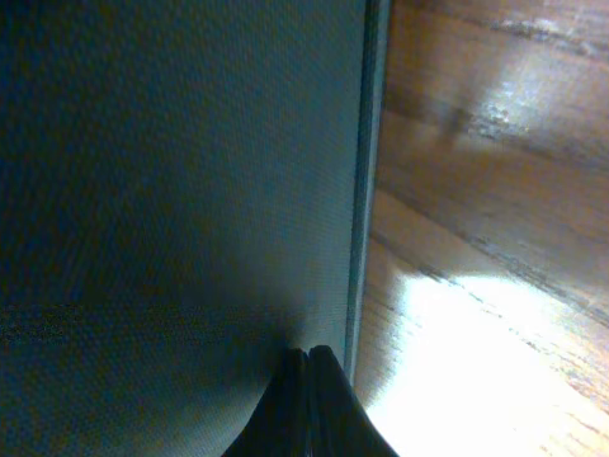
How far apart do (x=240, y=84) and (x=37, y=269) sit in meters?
0.04

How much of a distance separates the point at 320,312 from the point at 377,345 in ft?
0.10

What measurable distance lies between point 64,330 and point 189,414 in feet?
0.11

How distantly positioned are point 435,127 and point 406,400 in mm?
93

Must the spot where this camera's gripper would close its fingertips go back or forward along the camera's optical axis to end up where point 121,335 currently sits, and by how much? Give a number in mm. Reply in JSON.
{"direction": "back", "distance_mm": 28}

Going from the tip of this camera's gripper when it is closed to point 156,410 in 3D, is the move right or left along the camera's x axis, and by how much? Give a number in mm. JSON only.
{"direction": "left", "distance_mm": 27}

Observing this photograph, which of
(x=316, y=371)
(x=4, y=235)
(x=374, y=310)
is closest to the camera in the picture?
(x=4, y=235)

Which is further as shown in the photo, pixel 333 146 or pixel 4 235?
pixel 333 146

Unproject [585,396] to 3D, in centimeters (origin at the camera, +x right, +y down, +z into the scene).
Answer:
(5.5, 3.3, 8.1)

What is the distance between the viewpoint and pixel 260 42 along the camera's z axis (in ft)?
0.22

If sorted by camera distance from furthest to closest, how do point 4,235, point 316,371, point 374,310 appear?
point 374,310 → point 316,371 → point 4,235

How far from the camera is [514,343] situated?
3.34 inches

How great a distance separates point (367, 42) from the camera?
71 millimetres

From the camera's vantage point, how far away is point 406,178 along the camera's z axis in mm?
79

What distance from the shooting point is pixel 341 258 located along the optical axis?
9.9cm

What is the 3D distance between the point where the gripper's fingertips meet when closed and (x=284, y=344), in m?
0.009

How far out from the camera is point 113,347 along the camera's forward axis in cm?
6.7

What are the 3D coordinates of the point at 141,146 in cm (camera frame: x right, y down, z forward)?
(-2.4, -1.2, 6.0)

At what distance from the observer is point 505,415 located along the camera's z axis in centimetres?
10.0

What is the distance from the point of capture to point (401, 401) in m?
0.13

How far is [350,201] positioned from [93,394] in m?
0.06

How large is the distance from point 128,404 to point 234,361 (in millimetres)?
21

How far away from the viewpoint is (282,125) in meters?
0.07

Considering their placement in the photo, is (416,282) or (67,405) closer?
(67,405)

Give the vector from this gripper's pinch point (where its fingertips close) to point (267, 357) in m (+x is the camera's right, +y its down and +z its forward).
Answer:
(-0.007, -0.006, -0.004)

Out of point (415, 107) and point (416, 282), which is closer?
point (415, 107)

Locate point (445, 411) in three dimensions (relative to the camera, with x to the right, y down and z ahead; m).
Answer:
(0.040, 0.052, 0.117)
